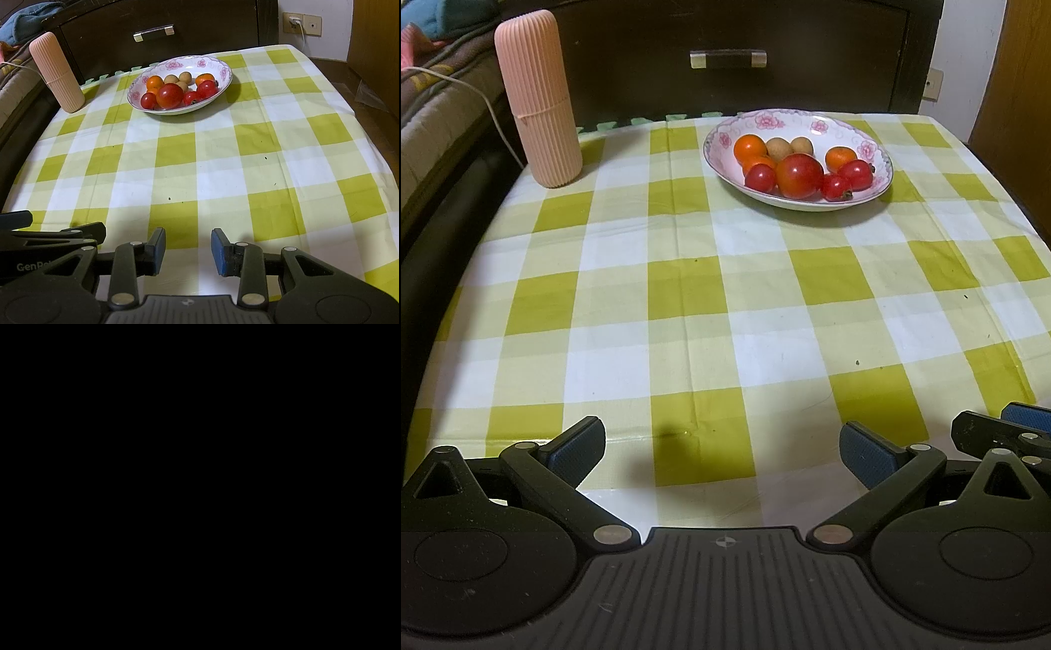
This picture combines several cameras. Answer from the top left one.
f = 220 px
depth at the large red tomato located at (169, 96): 32.4 cm
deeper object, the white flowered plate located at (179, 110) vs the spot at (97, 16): the spot at (97, 16)
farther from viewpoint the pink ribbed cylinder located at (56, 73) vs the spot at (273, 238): the pink ribbed cylinder located at (56, 73)
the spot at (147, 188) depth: 26.6 cm
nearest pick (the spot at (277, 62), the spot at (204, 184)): the spot at (204, 184)
